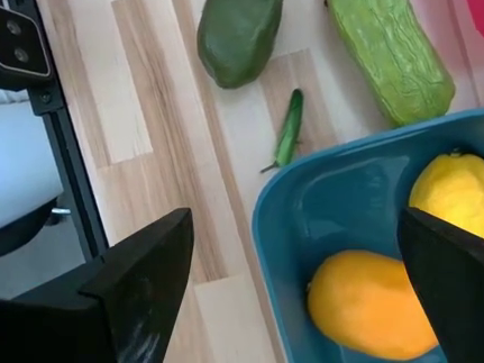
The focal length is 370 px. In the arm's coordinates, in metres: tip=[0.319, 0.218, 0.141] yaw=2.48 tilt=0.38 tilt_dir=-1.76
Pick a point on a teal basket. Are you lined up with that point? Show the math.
Teal basket: pixel (331, 200)
Spot straight below the gripper: (316, 186)
Gap right in the image ≈ 0.010 m
Gap up in the image ≈ -0.009 m
Image right, in the arm's axes = (cos(yaw), sin(yaw)) = (cos(2.48), sin(2.48)) = (-0.789, 0.614)
Image up, in the arm's axes = (-sin(yaw), cos(yaw)) = (-0.614, -0.789)
Move = gap right × image right + gap up × image up = 0.010 × (-0.789, 0.614) + (-0.009) × (-0.614, -0.789) = (-0.002, 0.013) m
New position = tip + move = (0.319, 0.218) + (-0.002, 0.013) = (0.317, 0.231) m
Distance to move = √((-0.002)² + 0.013²) = 0.013 m
Lined up (within 0.02 m)? 0.013 < 0.02, so yes
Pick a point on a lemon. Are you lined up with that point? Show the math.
Lemon: pixel (456, 192)
Spot straight below the gripper: (316, 186)
Gap right in the image ≈ 0.075 m
Gap up in the image ≈ 0.001 m
Image right, in the arm's axes = (cos(yaw), sin(yaw)) = (cos(2.48), sin(2.48)) = (-0.789, 0.614)
Image up, in the arm's axes = (-sin(yaw), cos(yaw)) = (-0.614, -0.789)
Move = gap right × image right + gap up × image up = 0.075 × (-0.789, 0.614) + 0.001 × (-0.614, -0.789) = (-0.060, 0.045) m
New position = tip + move = (0.319, 0.218) + (-0.060, 0.045) = (0.259, 0.263) m
Distance to move = √((-0.060)² + 0.045²) = 0.075 m
Lined up (within 0.02 m)? 0.075 ≥ 0.02, so no
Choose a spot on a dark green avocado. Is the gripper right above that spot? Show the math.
Dark green avocado: pixel (239, 24)
Spot straight below the gripper: (316, 186)
Gap right in the image ≈ -0.042 m
Gap up in the image ≈ 0.094 m
Image right, in the arm's axes = (cos(yaw), sin(yaw)) = (cos(2.48), sin(2.48)) = (-0.789, 0.614)
Image up, in the arm's axes = (-sin(yaw), cos(yaw)) = (-0.614, -0.789)
Move = gap right × image right + gap up × image up = -0.042 × (-0.789, 0.614) + 0.094 × (-0.614, -0.789) = (-0.025, -0.100) m
New position = tip + move = (0.319, 0.218) + (-0.025, -0.100) = (0.294, 0.118) m
Distance to move = √((-0.025)² + (-0.100)²) = 0.103 m
Lined up (within 0.02 m)? 0.103 ≥ 0.02, so no
